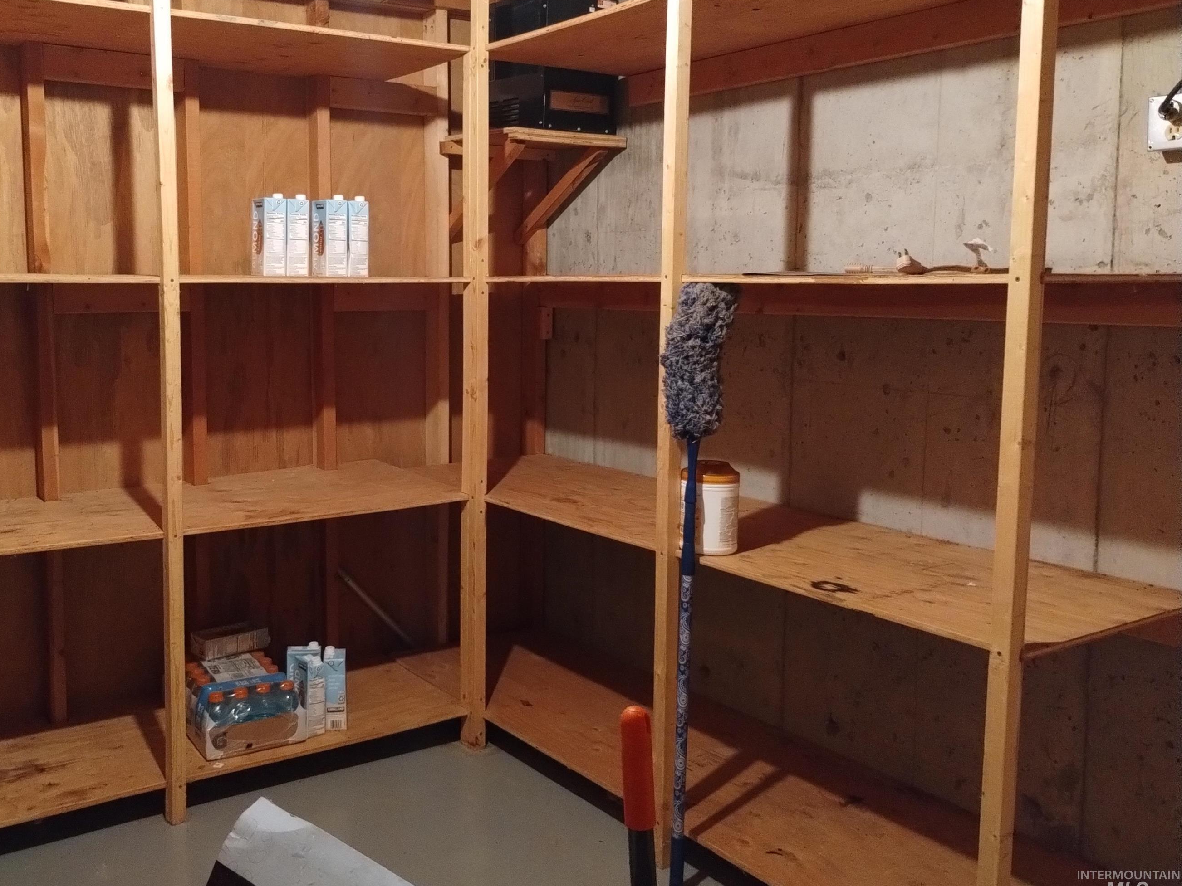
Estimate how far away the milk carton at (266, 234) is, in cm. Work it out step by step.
Opposite edges: (269, 196), (267, 275)
Actual size ≈ 20.2 cm
Size in pixels = sqrt((269 - 267)^2 + (275 - 196)^2) = 79 px
Focal length ≈ 1120 px
Depth = focal length * actual size / size in pixels = 1120 * 20.2 / 79 = 286.4 cm
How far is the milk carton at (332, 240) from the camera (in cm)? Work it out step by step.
Opposite edges: (331, 198), (331, 276)
Actual size ≈ 20.7 cm
Size in pixels = 276 - 198 = 78 px
Depth = focal length * actual size / size in pixels = 1120 * 20.7 / 78 = 297.2 cm
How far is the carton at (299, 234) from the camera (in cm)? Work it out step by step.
Opposite edges: (298, 194), (298, 276)
Actual size ≈ 21.0 cm
Size in pixels = 276 - 194 = 82 px
Depth = focal length * actual size / size in pixels = 1120 * 21.0 / 82 = 286.8 cm
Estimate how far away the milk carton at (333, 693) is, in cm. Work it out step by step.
Opposite edges: (333, 645), (337, 730)
Actual size ≈ 23.2 cm
Size in pixels = sqrt((337 - 333)^2 + (730 - 645)^2) = 85 px
Depth = focal length * actual size / size in pixels = 1120 * 23.2 / 85 = 305.7 cm
